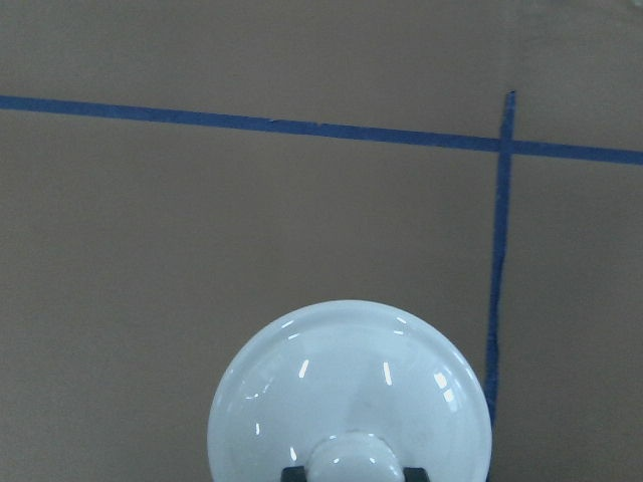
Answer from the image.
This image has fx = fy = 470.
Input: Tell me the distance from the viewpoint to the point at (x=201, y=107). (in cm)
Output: 31.5 cm
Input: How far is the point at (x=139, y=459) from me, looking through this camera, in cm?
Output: 30.6 cm
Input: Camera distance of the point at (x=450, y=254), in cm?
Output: 31.2 cm
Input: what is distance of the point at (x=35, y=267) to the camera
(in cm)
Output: 31.2 cm
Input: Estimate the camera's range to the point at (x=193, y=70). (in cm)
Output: 31.7 cm
